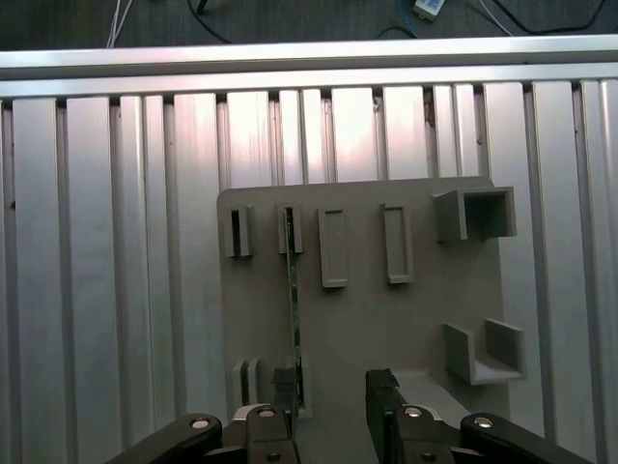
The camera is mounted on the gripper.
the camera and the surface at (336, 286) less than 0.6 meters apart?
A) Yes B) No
A)
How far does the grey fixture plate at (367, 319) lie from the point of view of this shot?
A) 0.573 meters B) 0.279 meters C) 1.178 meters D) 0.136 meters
B)
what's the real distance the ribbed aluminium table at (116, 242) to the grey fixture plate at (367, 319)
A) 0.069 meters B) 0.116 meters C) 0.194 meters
C)
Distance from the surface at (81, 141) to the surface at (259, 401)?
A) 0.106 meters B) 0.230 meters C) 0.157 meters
B)
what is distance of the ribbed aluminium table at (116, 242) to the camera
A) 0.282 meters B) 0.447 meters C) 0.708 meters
A)
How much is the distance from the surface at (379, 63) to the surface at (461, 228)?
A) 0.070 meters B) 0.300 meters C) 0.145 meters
C)
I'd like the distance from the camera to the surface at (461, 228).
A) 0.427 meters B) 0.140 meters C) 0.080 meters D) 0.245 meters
D)
